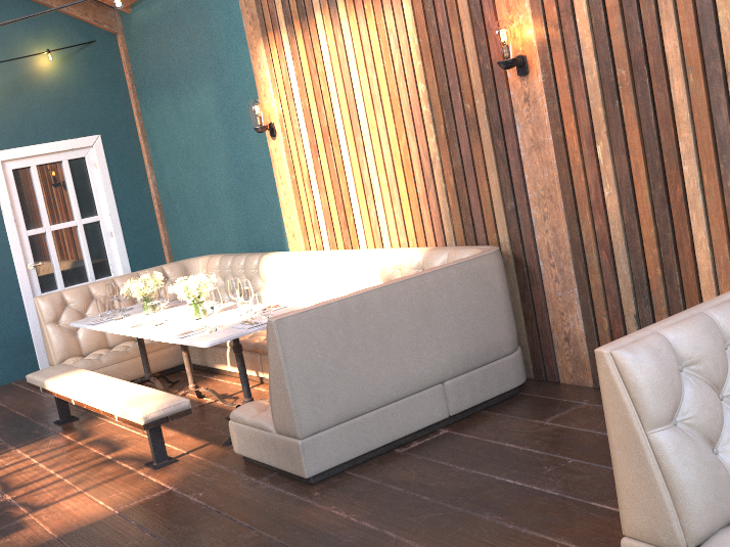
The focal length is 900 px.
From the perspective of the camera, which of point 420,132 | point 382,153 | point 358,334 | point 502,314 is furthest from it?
point 382,153

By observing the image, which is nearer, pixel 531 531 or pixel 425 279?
pixel 531 531

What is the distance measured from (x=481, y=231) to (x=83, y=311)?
12.7ft

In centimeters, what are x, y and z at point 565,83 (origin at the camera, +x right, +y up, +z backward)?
(106, 100, -481)

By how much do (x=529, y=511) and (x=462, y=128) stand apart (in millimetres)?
2554

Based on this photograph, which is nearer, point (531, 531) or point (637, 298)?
point (531, 531)

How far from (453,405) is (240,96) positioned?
379cm

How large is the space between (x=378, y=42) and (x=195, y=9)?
8.71 feet

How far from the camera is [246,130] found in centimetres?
769

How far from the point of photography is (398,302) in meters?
4.77

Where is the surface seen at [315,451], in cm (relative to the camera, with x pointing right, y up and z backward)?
(-25, -87, -446)

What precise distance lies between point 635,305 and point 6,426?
4.78 m

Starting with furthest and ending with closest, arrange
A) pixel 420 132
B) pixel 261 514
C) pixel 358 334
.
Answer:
pixel 420 132 → pixel 358 334 → pixel 261 514

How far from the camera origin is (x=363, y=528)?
3.88 metres

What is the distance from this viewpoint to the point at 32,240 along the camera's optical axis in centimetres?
881

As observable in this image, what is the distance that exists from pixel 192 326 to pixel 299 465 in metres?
1.60

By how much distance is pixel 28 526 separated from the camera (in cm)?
465

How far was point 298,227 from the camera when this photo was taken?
731cm

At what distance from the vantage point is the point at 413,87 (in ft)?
18.9

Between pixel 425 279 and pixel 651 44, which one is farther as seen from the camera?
pixel 425 279

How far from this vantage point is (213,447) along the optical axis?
5400mm

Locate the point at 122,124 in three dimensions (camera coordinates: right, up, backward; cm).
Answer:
(-253, 155, -930)

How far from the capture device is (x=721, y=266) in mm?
4347
